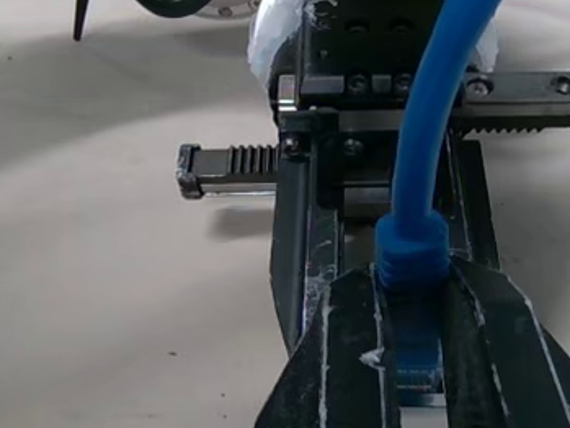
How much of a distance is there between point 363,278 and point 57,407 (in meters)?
0.089

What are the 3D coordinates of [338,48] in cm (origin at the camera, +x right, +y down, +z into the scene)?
(1.1, -3.4, 13.0)

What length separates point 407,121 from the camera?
74mm

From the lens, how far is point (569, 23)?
0.788ft

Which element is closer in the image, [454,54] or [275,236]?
[454,54]

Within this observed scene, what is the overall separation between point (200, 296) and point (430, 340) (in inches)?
3.16

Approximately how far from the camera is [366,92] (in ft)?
0.420

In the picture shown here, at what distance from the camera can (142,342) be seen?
153 millimetres

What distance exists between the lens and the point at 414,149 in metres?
0.074

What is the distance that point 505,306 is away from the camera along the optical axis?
0.245ft

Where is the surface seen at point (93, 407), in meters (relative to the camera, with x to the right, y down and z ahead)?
(-0.041, 0.042, 0.143)

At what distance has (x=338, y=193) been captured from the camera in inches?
5.25

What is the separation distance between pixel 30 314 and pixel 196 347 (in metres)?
0.044

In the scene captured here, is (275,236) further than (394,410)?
Yes

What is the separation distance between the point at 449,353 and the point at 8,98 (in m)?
0.198

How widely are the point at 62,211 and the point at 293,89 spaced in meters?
0.087

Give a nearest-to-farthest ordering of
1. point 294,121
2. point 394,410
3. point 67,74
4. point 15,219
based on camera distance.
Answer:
point 394,410 → point 294,121 → point 15,219 → point 67,74

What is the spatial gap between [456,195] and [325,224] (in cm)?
2.9

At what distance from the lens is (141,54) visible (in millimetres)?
246

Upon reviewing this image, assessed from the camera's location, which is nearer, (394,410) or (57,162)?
(394,410)

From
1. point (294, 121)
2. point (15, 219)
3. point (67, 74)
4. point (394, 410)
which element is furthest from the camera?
point (67, 74)

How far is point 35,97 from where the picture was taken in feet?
0.761

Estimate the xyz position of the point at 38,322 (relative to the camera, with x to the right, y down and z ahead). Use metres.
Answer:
(-0.059, 0.026, 0.160)
